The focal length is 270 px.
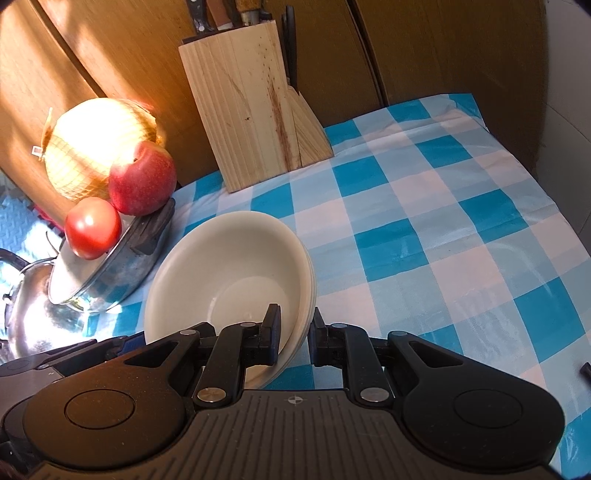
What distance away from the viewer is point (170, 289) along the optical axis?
0.163 meters

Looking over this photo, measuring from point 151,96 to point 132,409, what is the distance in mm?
420

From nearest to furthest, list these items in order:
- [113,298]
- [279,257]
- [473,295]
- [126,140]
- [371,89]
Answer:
[279,257]
[473,295]
[126,140]
[113,298]
[371,89]

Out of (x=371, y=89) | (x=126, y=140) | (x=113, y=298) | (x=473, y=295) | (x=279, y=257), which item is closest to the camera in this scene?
(x=279, y=257)

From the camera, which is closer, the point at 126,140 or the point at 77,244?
the point at 77,244

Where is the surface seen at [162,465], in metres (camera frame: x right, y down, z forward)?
(-0.023, 0.037, 0.033)

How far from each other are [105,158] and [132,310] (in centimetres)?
20.2

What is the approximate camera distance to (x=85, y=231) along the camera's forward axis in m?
0.229

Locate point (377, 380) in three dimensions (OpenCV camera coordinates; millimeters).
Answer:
(21, 33, 62)

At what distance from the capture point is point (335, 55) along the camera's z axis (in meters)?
0.309

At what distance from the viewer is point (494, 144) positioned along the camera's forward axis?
258 mm

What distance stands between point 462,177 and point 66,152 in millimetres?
450

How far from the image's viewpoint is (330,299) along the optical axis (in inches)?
9.04

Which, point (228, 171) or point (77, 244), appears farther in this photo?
point (228, 171)

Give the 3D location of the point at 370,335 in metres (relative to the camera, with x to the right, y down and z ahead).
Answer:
(0.058, 0.065, 0.198)

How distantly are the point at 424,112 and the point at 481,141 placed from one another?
4.12 inches

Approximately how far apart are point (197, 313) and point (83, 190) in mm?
252

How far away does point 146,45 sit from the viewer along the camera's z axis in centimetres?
25.9

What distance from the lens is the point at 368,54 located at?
1.007ft

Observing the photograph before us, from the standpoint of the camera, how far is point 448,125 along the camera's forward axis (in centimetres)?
30.8

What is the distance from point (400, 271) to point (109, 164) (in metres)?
0.339

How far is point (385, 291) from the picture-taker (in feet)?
0.704

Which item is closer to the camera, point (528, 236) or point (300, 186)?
point (528, 236)
